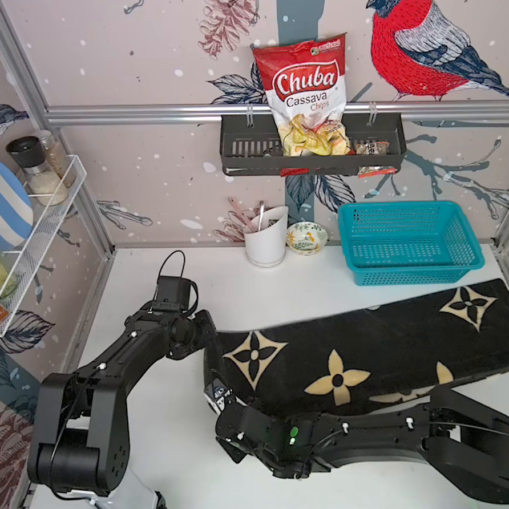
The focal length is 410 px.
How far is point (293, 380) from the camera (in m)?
0.934
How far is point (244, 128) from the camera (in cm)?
92.9
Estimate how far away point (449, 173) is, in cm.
113.8
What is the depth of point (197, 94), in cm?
95.1
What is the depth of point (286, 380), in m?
0.937
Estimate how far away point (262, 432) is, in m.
0.620
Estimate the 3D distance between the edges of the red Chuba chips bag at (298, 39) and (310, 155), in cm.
21.8
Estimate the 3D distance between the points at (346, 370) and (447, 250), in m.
0.512
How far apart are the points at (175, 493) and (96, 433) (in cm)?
42.7
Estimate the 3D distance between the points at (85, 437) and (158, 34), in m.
0.781
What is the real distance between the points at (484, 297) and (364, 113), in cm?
56.5
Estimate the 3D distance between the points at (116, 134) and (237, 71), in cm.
34.1
